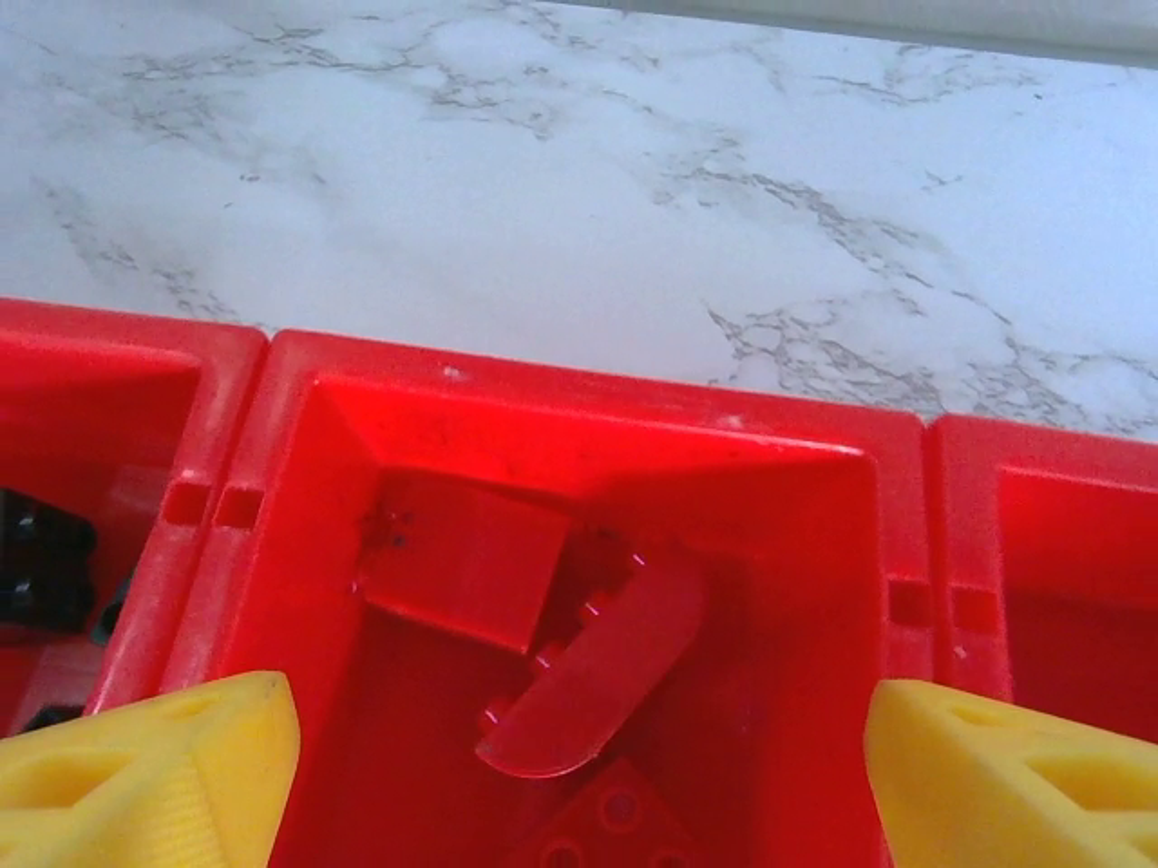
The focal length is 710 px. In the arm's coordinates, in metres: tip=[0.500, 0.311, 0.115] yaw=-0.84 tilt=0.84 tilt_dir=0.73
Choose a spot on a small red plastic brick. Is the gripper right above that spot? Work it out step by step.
Small red plastic brick: pixel (460, 556)
Where the gripper would land: (583, 728)
Gap right in the image ≈ -0.027 m
Gap up in the image ≈ 0.036 m
Image right, in the arm's axes = (cos(yaw), sin(yaw)) = (cos(-0.84), sin(-0.84)) = (0.667, -0.745)
Image up, in the arm's axes = (-sin(yaw), cos(yaw)) = (0.745, 0.667)
Move = gap right × image right + gap up × image up = -0.027 × (0.667, -0.745) + 0.036 × (0.745, 0.667) = (0.009, 0.044) m
Goal = tip + move = (0.500, 0.311) + (0.009, 0.044) = (0.509, 0.355) m
Distance to move = √(0.009² + 0.044²) = 0.045 m
Lined up (within 0.02 m)? 0.045 ≥ 0.02, so no
